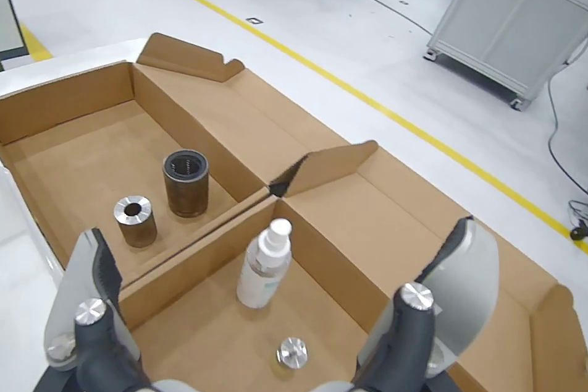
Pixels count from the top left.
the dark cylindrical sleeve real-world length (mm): 84
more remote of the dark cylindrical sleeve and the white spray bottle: dark cylindrical sleeve
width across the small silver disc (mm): 27
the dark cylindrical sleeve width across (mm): 48
